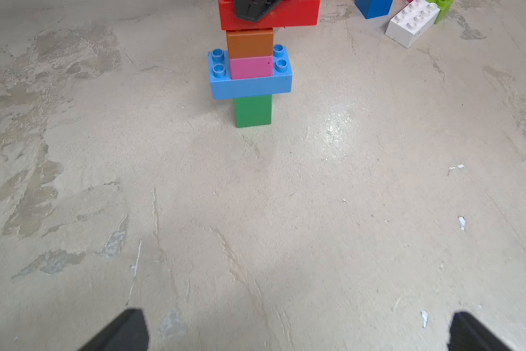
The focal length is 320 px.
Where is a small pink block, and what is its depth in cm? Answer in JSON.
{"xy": [248, 67], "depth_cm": 22.9}
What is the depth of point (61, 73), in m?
0.299
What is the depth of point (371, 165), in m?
0.273
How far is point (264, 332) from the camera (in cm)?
20.1
